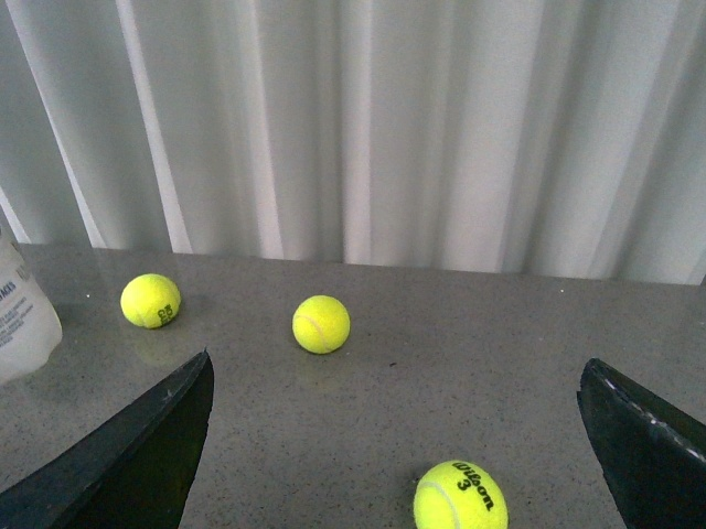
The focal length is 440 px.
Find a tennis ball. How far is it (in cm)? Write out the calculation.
Pixel: (457, 495)
Endpoints: (416, 494), (501, 494)
Size in pixels = 501 - 416 = 85 px
Real size: about 6.1 cm
Distance = focal length * real size / size in pixels = 440 * 6.1 / 85 = 31.6 cm
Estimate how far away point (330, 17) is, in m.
0.553
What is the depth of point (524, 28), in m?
0.511
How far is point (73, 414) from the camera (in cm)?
44.3
